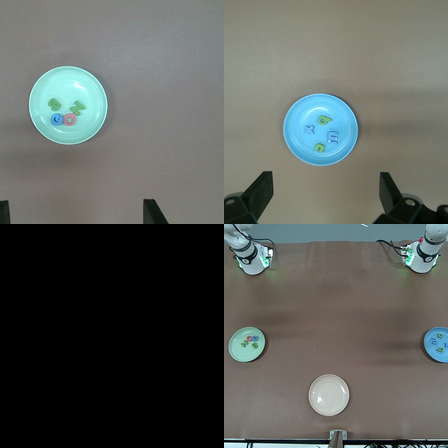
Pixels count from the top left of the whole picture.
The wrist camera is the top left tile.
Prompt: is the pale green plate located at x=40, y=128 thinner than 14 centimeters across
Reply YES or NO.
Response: NO.

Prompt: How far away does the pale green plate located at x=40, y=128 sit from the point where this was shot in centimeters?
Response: About 58.5 centimeters.

